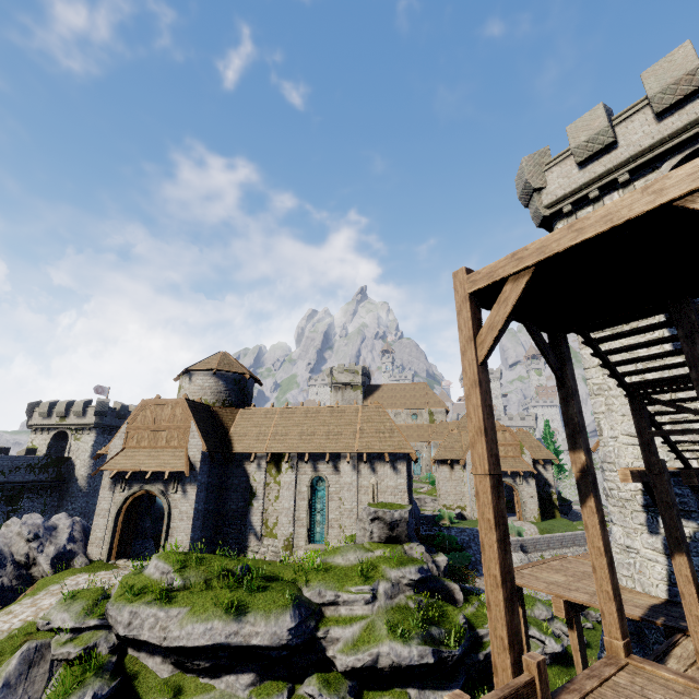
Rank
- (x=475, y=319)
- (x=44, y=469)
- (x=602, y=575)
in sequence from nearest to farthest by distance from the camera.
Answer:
(x=475, y=319), (x=602, y=575), (x=44, y=469)

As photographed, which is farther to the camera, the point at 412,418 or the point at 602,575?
the point at 412,418

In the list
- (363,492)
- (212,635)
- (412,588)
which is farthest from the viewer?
(363,492)

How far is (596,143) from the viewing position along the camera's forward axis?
13570mm

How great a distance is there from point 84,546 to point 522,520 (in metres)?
35.9

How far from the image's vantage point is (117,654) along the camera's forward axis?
12.6 meters

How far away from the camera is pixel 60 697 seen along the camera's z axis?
10.9 meters

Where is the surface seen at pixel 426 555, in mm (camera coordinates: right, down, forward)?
(3842, 10272, 17438)

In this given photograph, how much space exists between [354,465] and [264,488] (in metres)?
5.95

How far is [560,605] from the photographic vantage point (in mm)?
9789

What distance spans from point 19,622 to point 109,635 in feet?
17.3

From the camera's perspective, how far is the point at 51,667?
40.7ft

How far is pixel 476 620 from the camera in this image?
16.0 metres

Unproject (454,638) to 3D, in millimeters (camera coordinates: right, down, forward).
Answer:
(4293, 11766, 14234)

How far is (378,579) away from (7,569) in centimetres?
1914

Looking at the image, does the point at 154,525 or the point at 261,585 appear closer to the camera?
the point at 261,585

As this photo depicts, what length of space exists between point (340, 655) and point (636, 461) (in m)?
12.2

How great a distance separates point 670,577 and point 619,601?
20.8 feet

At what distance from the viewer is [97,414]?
42625mm

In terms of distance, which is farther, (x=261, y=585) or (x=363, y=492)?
(x=363, y=492)

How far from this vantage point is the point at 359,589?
1421 centimetres

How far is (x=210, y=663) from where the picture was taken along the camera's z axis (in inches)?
478

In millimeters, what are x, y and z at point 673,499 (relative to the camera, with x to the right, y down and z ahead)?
(6649, 3083, 7176)
